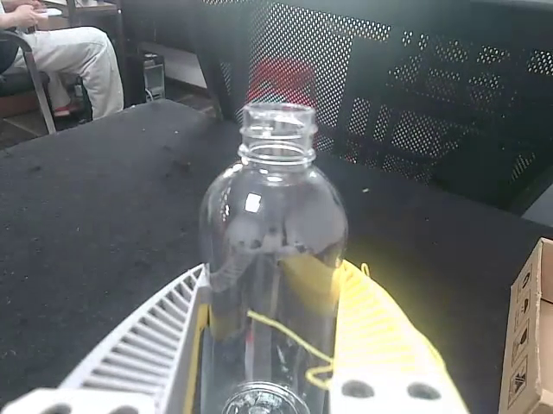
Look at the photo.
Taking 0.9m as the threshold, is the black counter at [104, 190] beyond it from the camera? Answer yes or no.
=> no
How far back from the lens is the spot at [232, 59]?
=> The spot at [232, 59] sits about 0.504m away.
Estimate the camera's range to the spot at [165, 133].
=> Maybe 0.493m.
